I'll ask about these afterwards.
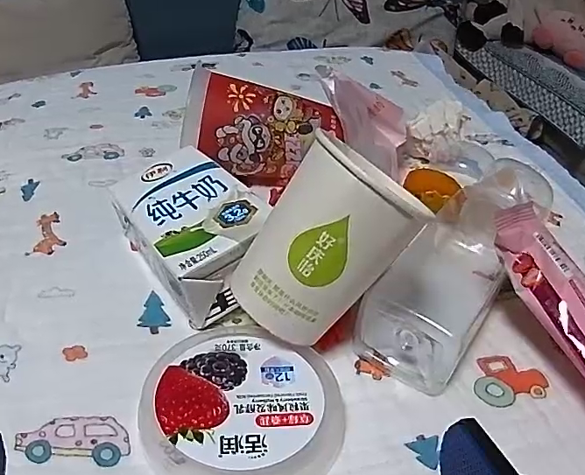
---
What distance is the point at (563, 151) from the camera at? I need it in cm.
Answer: 115.0 centimetres
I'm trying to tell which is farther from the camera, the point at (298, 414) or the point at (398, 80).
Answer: The point at (398, 80)
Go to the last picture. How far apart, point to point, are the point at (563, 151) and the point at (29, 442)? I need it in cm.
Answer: 124.4 centimetres
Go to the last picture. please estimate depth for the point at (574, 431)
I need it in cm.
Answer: 23.6 centimetres
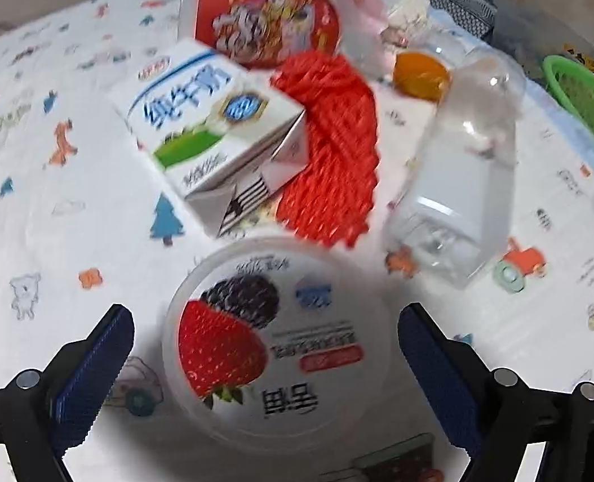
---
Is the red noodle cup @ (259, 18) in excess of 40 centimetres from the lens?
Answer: No
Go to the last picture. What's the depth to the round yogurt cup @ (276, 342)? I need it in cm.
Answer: 12.5 centimetres
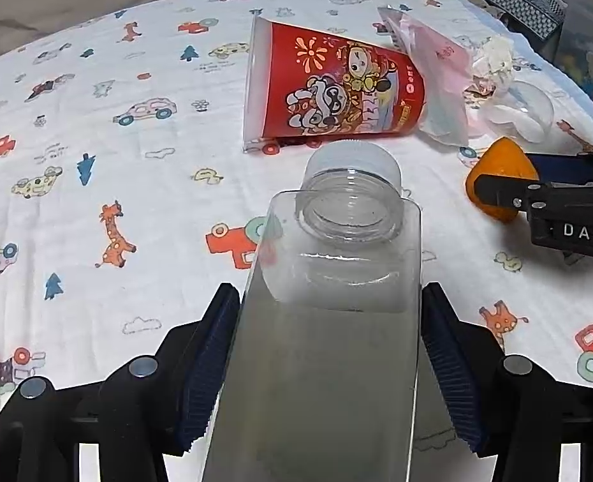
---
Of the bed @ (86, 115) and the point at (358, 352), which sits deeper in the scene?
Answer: The bed @ (86, 115)
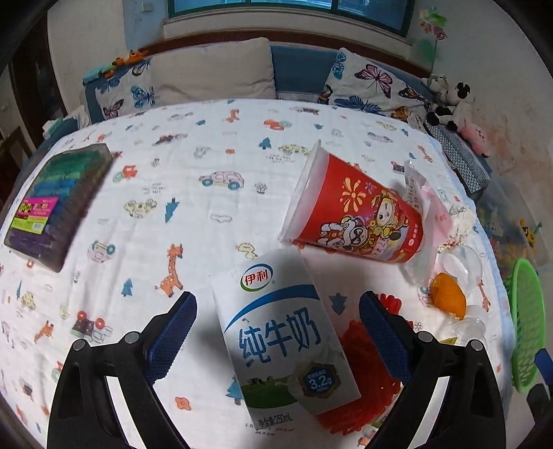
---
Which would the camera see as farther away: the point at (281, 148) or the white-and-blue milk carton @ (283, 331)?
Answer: The point at (281, 148)
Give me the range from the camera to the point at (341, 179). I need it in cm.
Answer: 13.9 centimetres
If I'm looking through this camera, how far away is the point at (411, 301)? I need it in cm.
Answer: 17.0 centimetres
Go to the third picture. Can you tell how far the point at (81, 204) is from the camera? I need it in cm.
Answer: 24.2 centimetres
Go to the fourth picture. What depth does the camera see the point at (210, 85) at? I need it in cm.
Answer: 74.4 centimetres
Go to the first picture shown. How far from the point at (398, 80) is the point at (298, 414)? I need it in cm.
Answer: 49.6 centimetres
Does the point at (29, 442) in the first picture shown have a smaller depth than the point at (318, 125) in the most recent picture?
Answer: Yes
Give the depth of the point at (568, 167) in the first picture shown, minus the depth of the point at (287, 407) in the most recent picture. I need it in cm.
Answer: 105.4 centimetres
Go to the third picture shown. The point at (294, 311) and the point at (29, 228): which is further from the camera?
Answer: The point at (29, 228)
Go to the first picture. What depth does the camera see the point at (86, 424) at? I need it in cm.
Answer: 22.5 centimetres
